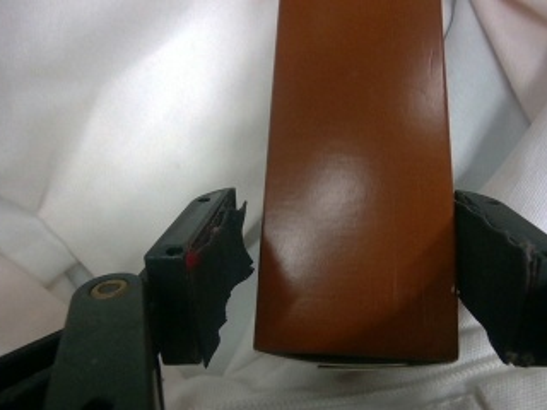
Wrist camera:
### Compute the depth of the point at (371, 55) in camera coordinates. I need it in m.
0.091

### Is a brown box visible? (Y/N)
Y

